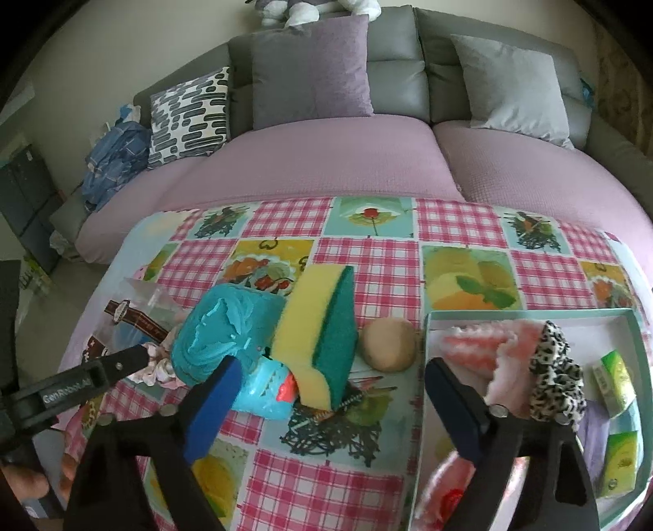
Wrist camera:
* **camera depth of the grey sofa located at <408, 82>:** 24.1 in
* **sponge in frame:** yes
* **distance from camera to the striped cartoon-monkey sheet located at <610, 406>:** no striped cartoon-monkey sheet visible
